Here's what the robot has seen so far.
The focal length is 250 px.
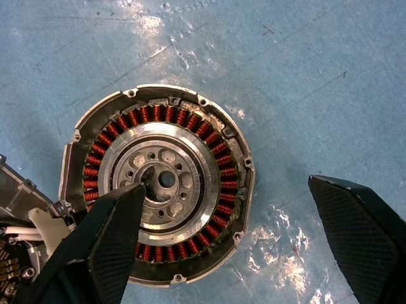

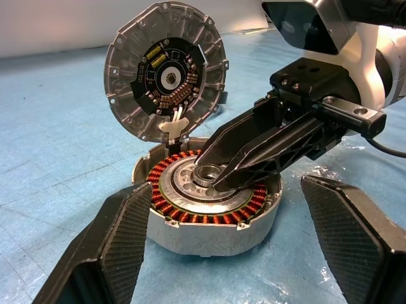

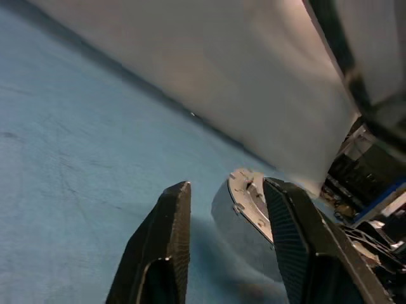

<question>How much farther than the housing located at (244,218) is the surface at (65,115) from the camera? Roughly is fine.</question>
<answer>about 89 mm</answer>
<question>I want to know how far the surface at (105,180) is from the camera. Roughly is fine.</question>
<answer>about 216 mm</answer>
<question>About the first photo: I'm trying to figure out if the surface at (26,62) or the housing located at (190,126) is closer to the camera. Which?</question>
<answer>the housing located at (190,126)</answer>
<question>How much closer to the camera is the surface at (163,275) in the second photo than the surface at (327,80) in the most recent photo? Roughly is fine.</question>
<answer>661 mm</answer>
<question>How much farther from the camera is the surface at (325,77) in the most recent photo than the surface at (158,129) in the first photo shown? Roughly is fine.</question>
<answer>677 mm</answer>
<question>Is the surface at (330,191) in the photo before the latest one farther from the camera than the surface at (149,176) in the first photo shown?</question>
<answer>no</answer>
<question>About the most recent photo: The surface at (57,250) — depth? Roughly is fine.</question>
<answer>about 138 mm</answer>
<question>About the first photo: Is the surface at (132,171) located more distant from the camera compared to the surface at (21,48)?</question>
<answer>no</answer>
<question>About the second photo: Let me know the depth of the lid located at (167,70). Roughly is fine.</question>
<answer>about 166 mm</answer>
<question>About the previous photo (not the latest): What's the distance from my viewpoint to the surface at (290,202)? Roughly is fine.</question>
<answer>about 190 mm</answer>
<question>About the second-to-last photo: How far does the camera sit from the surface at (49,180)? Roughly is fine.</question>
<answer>about 195 mm</answer>
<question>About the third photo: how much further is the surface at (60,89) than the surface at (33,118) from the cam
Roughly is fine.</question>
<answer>about 76 mm</answer>
